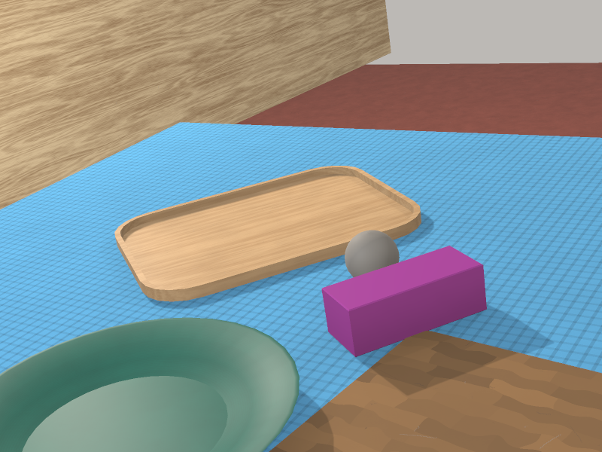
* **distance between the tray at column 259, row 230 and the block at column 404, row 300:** 25.8 cm
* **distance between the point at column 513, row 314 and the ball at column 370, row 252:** 11.8 cm
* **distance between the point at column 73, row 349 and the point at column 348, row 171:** 40.1 cm
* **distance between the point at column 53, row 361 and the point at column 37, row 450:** 8.6 cm
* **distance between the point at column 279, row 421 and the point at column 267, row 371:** 6.7 cm
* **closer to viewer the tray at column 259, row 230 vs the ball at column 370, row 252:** The ball
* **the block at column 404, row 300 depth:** 62.8 cm
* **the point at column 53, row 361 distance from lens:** 64.7 cm
